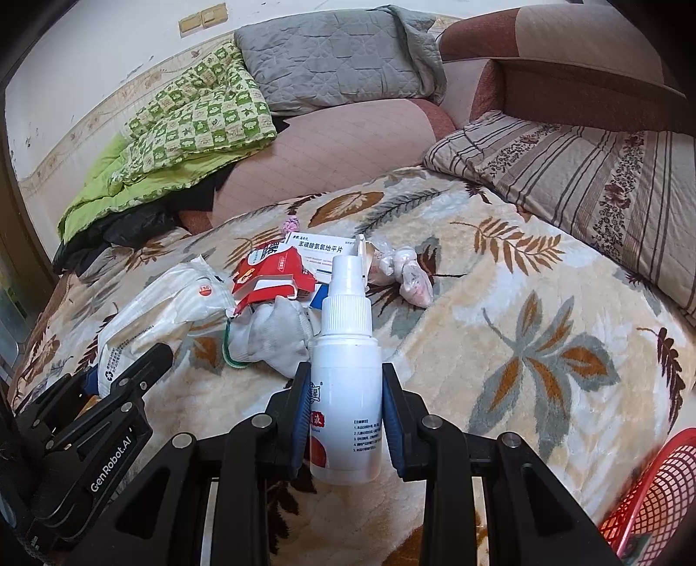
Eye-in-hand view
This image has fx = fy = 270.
Along the camera's viewing axis, the surface at column 144, row 135 is 504 mm out.
Along the camera's viewing axis, the surface at column 387, row 379 is 103 mm out.
Along the camera's viewing axis, the surface at column 208, row 164 is 514 mm out.
Along the camera's viewing axis, the surface at column 333, row 116 is 572 mm out.
Along the camera's viewing axis, the surface at column 299, row 308 is 207 mm out.
Along the camera's viewing axis, the surface at column 451, row 174 is 521 mm out.
